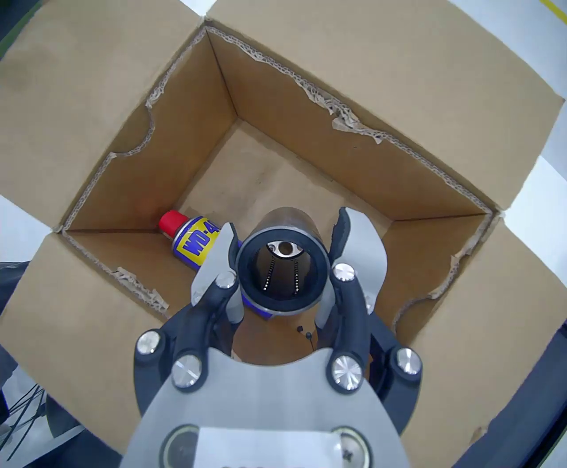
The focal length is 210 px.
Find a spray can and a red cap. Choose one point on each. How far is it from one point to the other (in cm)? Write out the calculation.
Spray can: pixel (193, 236), depth ≈ 25.8 cm
Red cap: pixel (172, 220), depth ≈ 27.5 cm
Offset across the image ≈ 4.1 cm
Depth offset = 27.5 - 25.8 = 1.7 cm
Total distance = √(offset across the image² + depth offset²) = √(4.1² + 1.7²) = 4.4 cm
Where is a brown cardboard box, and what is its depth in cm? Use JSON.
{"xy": [396, 111], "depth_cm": 16.2}
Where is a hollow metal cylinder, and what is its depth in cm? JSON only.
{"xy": [292, 241], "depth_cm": 10.1}
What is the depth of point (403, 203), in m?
0.247
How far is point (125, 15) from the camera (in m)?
0.161
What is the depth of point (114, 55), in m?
0.164
